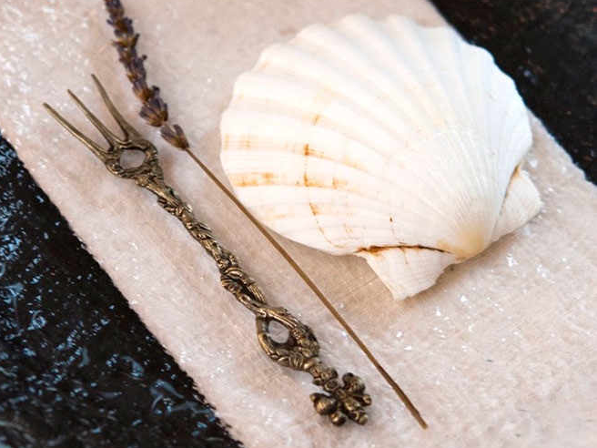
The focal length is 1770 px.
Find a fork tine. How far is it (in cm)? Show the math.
Location: (77, 133)
Edge pixels: (43, 104), (106, 157)
Span in the image = √((106 − 43)² + (157 − 104)²) = 82 px
Real span ≈ 2.4 cm
Distance from the camera = focal length × real span ÷ span in the image = 1770 × 2.4 ÷ 82 = 51.8 cm
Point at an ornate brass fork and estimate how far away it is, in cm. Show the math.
Location: (227, 265)
Edge pixels: (71, 93), (363, 422)
Span in the image = √((363 − 71)² + (422 − 93)²) = 440 px
Real span ≈ 12.4 cm
Distance from the camera = focal length × real span ÷ span in the image = 1770 × 12.4 ÷ 440 = 49.9 cm
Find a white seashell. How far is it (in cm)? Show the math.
Location: (380, 146)
Edge pixels: (227, 109), (534, 188)
Span in the image = √((534 − 227)² + (188 − 109)²) = 317 px
Real span ≈ 9.2 cm
Distance from the camera = focal length × real span ÷ span in the image = 1770 × 9.2 ÷ 317 = 51.4 cm
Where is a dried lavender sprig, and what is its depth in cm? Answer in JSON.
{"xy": [180, 141], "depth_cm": 52.3}
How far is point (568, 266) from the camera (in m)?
0.513
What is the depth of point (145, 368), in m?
0.490
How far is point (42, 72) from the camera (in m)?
0.533
